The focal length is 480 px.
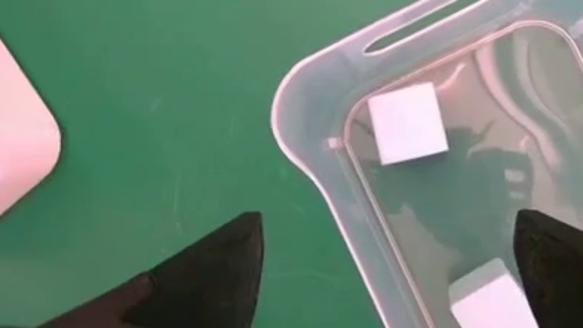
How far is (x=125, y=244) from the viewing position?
11.82 inches

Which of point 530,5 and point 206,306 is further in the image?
point 530,5

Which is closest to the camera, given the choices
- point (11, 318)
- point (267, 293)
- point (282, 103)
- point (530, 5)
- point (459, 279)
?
point (282, 103)

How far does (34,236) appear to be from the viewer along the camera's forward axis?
314 millimetres

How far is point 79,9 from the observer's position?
294mm

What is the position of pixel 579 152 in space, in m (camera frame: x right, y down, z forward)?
(0.142, -0.006, 0.223)

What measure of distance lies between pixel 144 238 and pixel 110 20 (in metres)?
0.130

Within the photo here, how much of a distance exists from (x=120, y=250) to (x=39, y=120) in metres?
0.087

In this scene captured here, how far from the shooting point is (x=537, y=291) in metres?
0.092

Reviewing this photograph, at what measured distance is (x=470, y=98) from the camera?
235 millimetres

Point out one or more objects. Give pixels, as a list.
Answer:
- clear tray [539,175]

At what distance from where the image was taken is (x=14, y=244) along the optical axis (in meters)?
0.318

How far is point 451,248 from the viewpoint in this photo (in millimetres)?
244

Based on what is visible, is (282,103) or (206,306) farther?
(282,103)

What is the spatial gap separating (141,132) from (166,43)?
0.179 ft

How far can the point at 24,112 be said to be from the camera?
0.904 feet

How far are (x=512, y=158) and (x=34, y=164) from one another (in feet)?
0.841

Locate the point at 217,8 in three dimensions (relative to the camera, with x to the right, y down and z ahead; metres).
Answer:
(-0.042, -0.089, 0.279)
